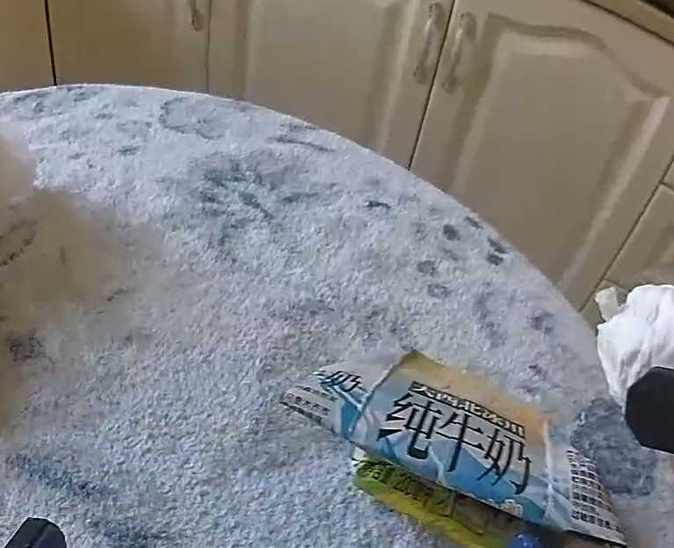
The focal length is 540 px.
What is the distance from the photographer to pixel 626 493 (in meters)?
0.16

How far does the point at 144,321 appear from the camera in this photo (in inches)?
6.95

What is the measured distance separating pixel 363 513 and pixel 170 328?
0.09 m

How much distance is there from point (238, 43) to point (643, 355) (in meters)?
0.92

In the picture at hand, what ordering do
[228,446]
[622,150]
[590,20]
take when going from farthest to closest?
[622,150] → [590,20] → [228,446]

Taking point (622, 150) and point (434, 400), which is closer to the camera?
point (434, 400)

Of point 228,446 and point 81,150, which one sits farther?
point 81,150

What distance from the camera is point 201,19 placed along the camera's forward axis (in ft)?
2.92

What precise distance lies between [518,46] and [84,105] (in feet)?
2.18

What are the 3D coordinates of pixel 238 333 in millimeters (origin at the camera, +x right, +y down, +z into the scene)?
(-32, 19, 179)

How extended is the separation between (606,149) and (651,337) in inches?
31.33

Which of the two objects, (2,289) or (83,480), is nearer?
(83,480)

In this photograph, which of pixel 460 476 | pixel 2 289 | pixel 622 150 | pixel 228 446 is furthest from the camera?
pixel 622 150

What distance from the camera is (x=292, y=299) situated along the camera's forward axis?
19.4 centimetres

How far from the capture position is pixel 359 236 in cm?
22.7

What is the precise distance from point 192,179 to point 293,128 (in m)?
0.07

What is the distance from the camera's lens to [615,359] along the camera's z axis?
0.12m

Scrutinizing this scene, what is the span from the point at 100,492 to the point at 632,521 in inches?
6.48

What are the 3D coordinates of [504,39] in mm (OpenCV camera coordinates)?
(250, -355, 748)

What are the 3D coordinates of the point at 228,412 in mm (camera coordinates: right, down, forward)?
(-31, 40, 157)

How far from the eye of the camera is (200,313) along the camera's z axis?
0.18 metres

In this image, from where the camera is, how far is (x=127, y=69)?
1.00 meters

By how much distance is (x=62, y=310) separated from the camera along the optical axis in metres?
0.17
